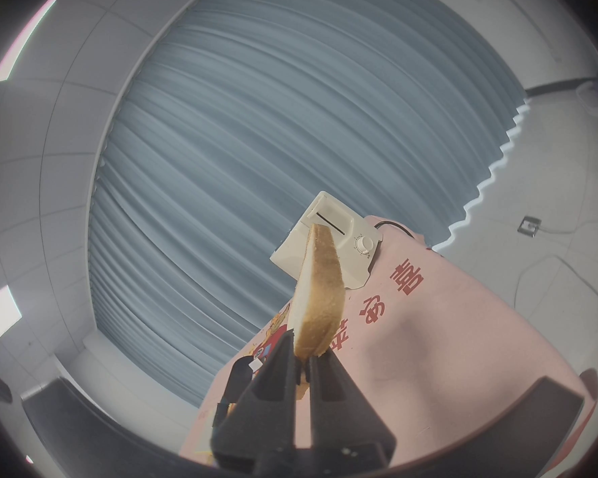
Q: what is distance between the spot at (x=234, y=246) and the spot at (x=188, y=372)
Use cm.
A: About 208.4 centimetres
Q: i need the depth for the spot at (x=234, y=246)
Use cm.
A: About 111.6 centimetres
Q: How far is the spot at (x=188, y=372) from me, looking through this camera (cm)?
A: About 171.1 centimetres
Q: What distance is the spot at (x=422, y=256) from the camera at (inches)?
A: About 8.3 inches
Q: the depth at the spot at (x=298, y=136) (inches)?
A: About 35.7 inches
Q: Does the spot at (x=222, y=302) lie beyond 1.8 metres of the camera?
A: No
